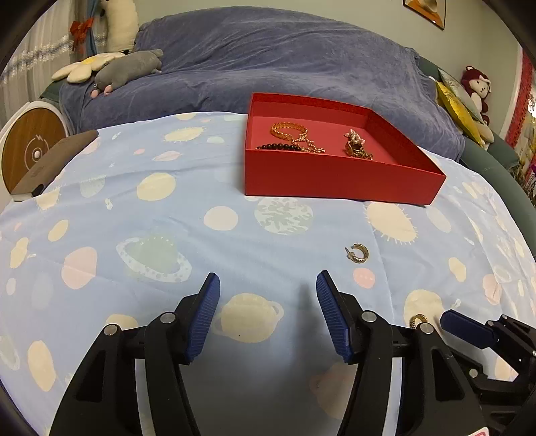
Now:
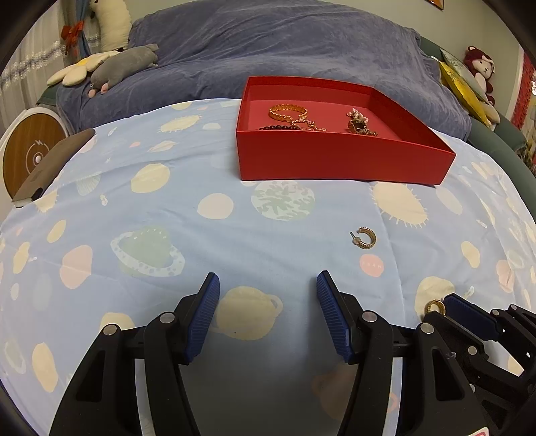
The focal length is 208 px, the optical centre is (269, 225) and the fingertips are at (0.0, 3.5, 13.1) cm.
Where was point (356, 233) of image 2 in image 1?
[351, 249]
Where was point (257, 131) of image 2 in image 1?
[263, 151]
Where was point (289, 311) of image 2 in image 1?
[289, 316]
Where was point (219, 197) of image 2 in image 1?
[224, 209]
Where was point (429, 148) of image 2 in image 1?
[421, 171]
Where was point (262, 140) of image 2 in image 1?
[268, 158]
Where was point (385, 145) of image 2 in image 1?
[379, 167]
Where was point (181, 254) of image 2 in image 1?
[188, 261]
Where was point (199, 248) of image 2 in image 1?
[205, 257]
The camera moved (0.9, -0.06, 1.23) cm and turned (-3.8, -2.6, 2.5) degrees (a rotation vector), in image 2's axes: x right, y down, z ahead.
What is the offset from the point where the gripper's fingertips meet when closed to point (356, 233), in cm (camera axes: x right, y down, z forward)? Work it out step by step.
Match in image 1: (351, 249)
Lens distortion: small
With the camera's turn undone = (351, 249) rotated by (3.8, 2.6, -2.5) degrees = (362, 232)
Disparity in x = 362 - 356 = 6 px, too small to triangulate
Depth: about 15.1 cm
Right of the camera: about 6.8 cm
Down from the camera: about 0.7 cm
From the fingertips = (right, down, depth) - fingertips = (6.8, 0.7, 15.1) - (0.0, 3.5, 13.1) = (6.8, -2.8, 2.0) cm
Is that point where the fingertips would close? no
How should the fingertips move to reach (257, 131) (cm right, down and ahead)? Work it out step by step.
Match in image 1: (263, 151)
Lens distortion: small
With the camera's turn undone = (263, 151) rotated by (3.8, 2.6, -2.5) degrees = (269, 135)
Disparity in x = 269 - 257 = 12 px
Pixels from centre = 269 - 269 = 0 px
Depth = (focal length * move right - pixels from centre * move ahead) / disparity = (208 * 0.9 - 0 * 1.23) / 12 = (187.2 - 0) / 12 = 187.2 / 12 = 15.6 cm
Right of the camera: about -1.0 cm
Down from the camera: about -7.5 cm
From the fingertips = (right, down, depth) - fingertips = (-1.0, -7.5, 15.6) - (0.0, 3.5, 13.1) = (-1.0, -11.0, 2.5) cm
Is that point where the fingertips would close? no
